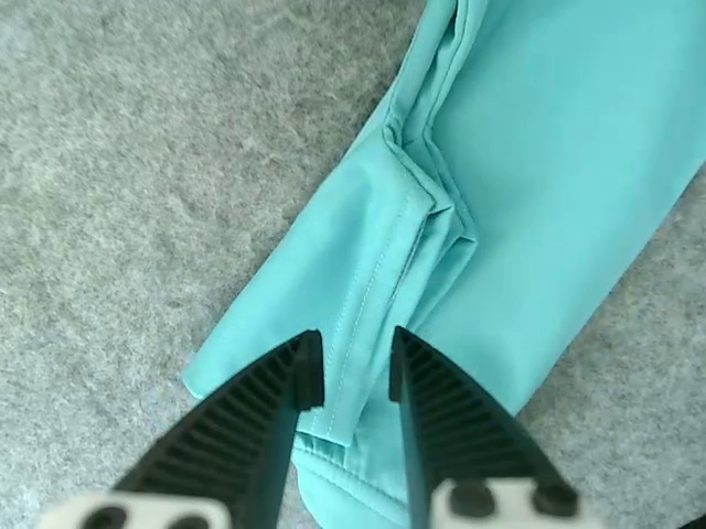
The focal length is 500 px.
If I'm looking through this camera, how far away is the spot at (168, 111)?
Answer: The depth is 21.0 cm.
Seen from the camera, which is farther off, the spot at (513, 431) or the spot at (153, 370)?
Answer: Probably the spot at (153, 370).
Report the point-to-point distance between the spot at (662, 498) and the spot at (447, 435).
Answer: Straight line: 20.6 cm.
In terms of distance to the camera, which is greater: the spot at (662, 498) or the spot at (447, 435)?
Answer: Looks like the spot at (662, 498).
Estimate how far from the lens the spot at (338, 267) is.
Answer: That's 19.6 cm.
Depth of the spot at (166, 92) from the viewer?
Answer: Maybe 20.8 cm.
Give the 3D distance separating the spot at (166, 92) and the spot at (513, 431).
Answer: Around 18.8 cm.
